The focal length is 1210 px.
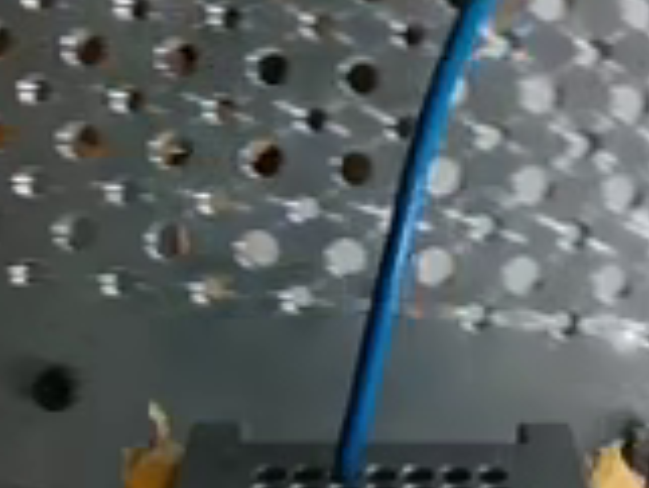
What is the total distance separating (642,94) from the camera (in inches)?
10.51

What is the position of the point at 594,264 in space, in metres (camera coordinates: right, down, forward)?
(0.060, 0.004, 0.269)

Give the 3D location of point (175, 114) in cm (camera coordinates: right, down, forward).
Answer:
(-3.3, -2.8, 26.9)

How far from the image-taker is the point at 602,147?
26.8 centimetres

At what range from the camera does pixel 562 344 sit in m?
0.27

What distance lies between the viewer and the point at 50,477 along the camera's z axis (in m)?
0.27

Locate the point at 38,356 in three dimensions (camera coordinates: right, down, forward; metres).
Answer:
(-0.064, 0.025, 0.272)

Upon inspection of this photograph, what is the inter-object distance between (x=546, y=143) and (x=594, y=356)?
1.93 inches

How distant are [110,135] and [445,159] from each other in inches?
2.90

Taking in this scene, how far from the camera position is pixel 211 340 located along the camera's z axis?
0.27 m

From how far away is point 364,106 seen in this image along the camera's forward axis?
268mm

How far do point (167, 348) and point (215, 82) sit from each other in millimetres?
60

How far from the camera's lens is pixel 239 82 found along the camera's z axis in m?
0.27

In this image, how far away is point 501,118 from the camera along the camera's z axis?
0.27 metres

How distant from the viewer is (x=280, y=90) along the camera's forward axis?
268 mm

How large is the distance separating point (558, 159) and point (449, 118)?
26 millimetres

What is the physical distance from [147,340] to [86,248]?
2.4 centimetres
